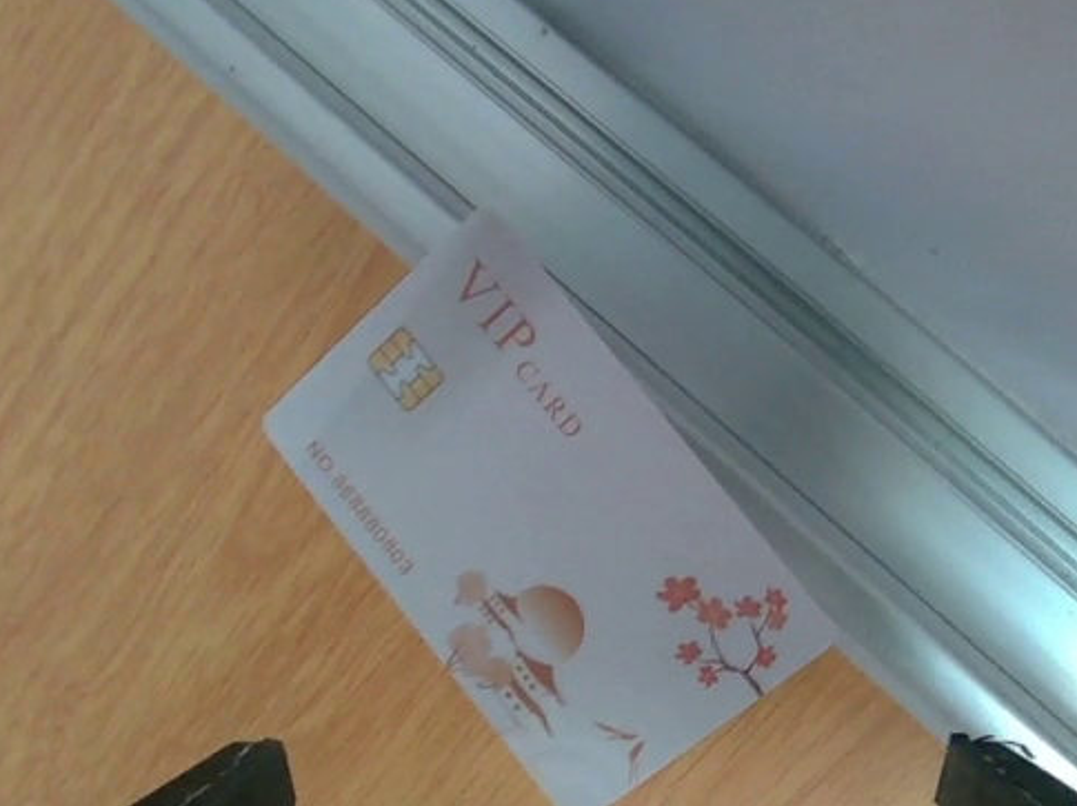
1. Planning a pinch grasp on the white VIP credit card at x=505, y=476: how wide is it? Round it. Tell me briefly.
Best guess: 5 cm.
2. Estimate the physical length of the white VIP credit card at x=505, y=476 from the picture. Round it. Tell me briefly.
Around 9 cm long.
3. How far into the scene is the white VIP credit card at x=505, y=476, counting from the camera? Round it. Tell me briefly.
14 cm.
